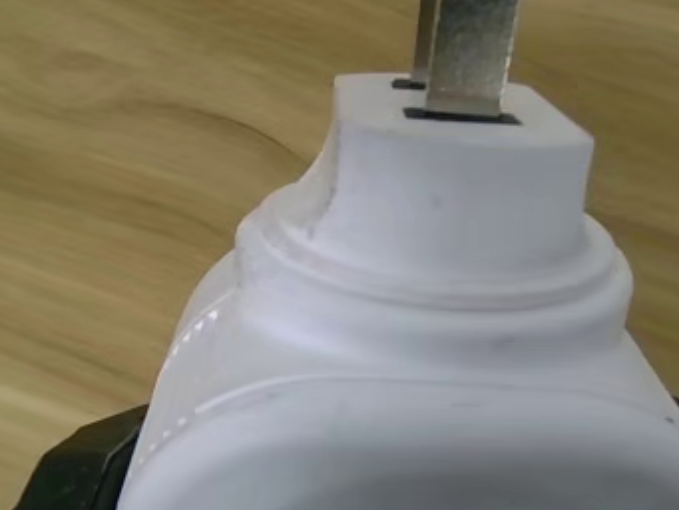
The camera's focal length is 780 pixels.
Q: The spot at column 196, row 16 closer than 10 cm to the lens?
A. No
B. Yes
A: A.
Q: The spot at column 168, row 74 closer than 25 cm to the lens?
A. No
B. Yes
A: B.
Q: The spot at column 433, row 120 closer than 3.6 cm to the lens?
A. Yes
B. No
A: B.
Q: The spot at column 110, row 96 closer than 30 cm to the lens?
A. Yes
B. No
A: A.
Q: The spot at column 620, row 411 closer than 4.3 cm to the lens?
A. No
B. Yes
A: A.
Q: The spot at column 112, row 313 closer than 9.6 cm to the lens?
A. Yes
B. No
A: B.
